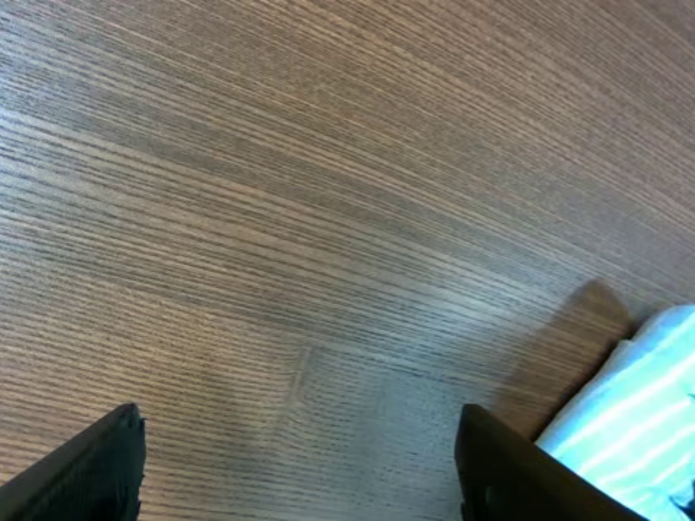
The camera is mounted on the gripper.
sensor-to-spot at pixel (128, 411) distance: 0.085 metres
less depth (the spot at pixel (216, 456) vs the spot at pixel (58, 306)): the spot at pixel (58, 306)
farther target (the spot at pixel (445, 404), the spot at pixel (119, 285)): the spot at pixel (445, 404)
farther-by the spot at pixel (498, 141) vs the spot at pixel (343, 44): 0.030 metres
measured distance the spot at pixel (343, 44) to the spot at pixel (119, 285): 0.112 metres
